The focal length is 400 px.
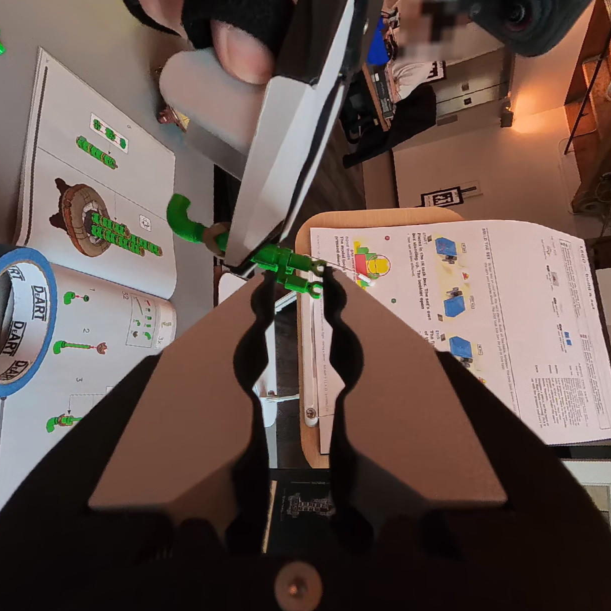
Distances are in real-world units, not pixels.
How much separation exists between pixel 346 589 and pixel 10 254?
0.923ft

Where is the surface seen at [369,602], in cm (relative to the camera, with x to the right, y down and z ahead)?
(0.8, 3.6, 4.9)

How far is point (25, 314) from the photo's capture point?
0.990 ft

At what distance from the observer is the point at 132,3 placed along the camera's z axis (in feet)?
0.571

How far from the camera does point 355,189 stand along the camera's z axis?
4.840 metres

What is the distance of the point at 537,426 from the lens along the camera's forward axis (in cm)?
46.2

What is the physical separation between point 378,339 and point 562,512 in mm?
49

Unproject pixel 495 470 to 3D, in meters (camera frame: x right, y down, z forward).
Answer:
(0.032, 0.028, 0.068)

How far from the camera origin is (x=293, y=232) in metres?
2.856

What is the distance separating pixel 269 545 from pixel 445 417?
36.1cm

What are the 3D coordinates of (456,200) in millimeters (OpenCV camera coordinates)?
(1200, -843, 3218)

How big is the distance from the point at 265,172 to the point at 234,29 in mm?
48

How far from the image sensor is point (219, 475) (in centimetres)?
6.8

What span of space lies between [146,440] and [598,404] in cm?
60.8

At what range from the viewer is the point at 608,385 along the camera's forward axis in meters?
0.542

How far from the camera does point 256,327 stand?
0.339ft

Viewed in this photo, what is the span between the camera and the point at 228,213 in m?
0.619
